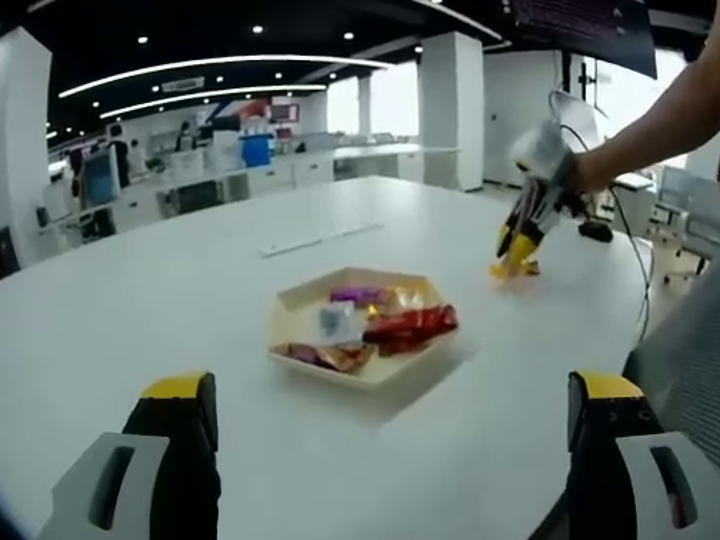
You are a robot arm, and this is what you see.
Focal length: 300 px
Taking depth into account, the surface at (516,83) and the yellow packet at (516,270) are 513 centimetres apart.
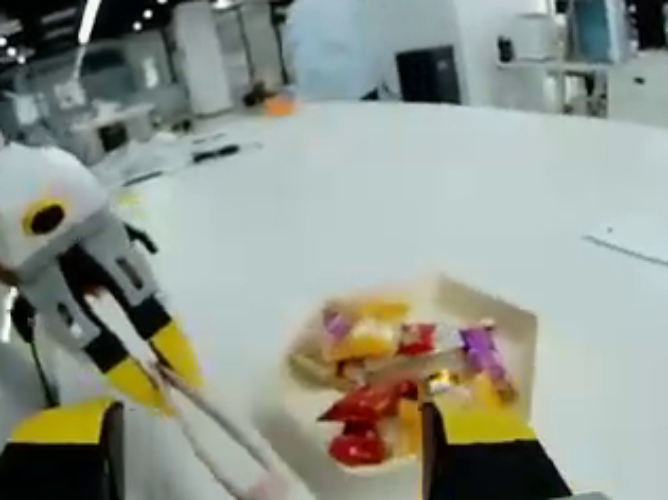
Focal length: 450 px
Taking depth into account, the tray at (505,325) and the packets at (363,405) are 15 centimetres apart.
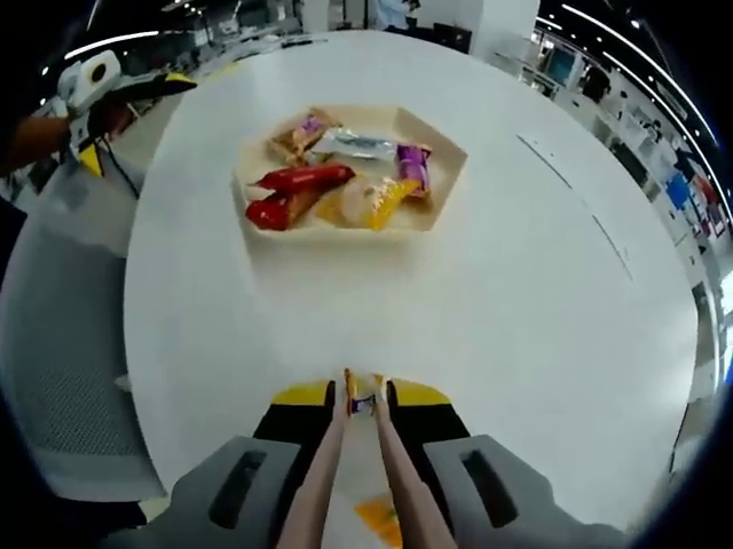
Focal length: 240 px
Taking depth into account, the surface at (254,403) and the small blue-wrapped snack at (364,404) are 7 centimetres apart.
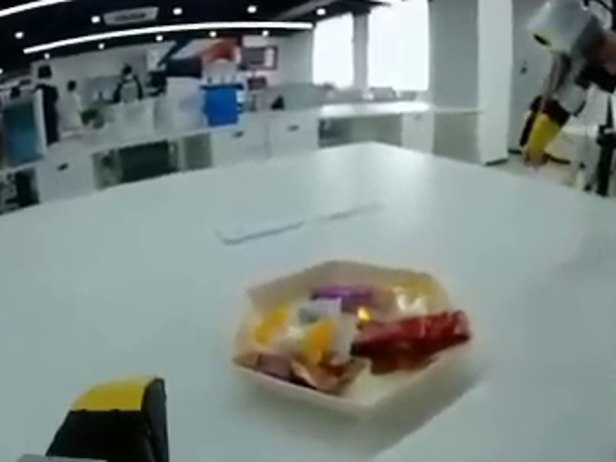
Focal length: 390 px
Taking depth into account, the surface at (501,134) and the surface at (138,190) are 451 centimetres apart.
